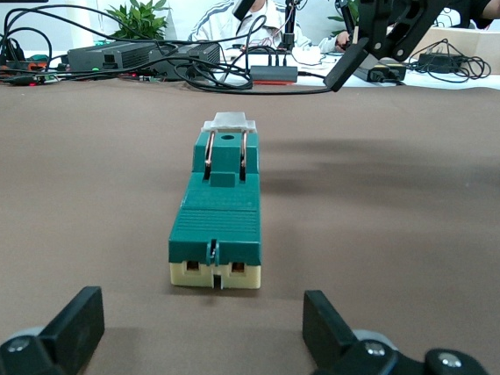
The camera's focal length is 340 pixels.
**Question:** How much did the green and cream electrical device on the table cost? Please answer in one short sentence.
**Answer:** I can't tell its price from the photo.

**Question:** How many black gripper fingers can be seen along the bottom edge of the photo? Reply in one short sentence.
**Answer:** There are two black gripper fingers.

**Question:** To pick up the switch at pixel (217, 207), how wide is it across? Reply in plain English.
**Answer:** From the image, the width of the switch at pixel (217, 207) is estimated at 0.043 m.

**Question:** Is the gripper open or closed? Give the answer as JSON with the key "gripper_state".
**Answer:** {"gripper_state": "open"}

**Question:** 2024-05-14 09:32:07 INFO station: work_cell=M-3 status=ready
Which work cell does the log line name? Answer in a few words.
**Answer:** M-3

